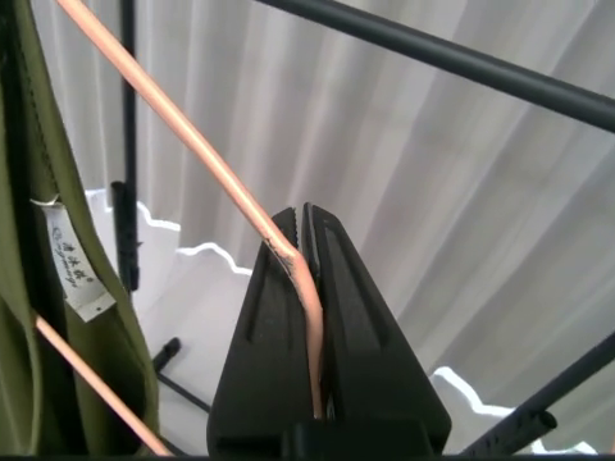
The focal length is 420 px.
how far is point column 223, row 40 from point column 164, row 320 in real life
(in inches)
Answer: ~35.2 in
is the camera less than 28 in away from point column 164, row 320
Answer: No
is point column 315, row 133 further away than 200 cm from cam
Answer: No
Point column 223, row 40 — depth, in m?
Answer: Point column 223, row 40 sits about 1.135 m away.
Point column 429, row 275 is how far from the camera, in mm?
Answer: Maybe 1267 mm.
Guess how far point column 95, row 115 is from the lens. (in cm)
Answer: 147.1 cm from the camera.
